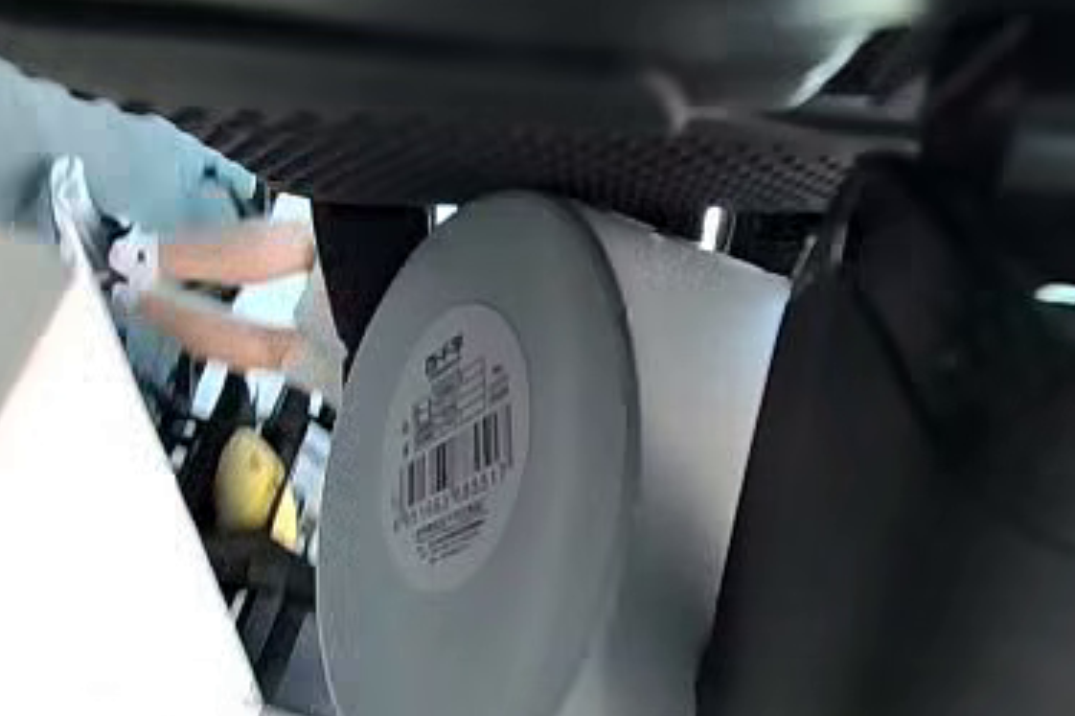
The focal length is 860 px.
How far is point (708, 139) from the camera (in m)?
0.079
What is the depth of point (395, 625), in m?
0.099
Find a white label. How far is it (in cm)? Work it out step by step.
Location: (458, 444)
Edge pixels: (457, 309), (457, 585)
Apparent span = 585 - 309 = 276 px
Physical span: about 3.1 cm
Depth = focal length * physical span / apparent span = 860 * 3.1 / 276 = 9.7 cm
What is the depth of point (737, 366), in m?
0.082
